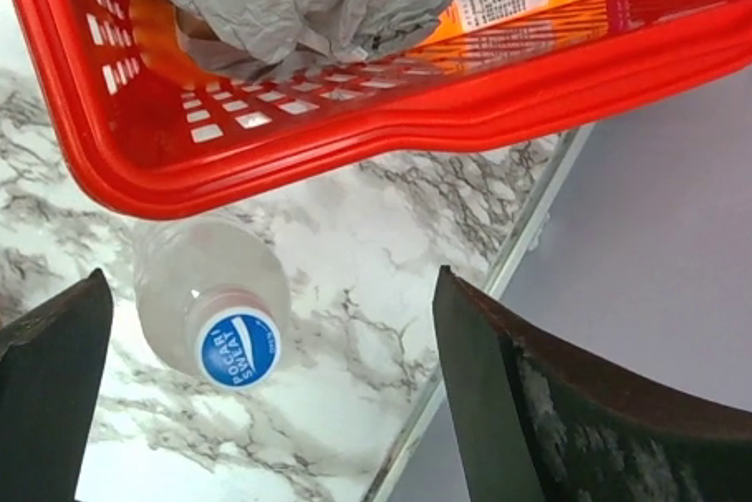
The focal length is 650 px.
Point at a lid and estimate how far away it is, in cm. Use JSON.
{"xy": [232, 327], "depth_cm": 21.1}
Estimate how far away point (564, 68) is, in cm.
20.0
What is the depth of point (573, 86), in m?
0.20
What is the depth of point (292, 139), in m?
0.18
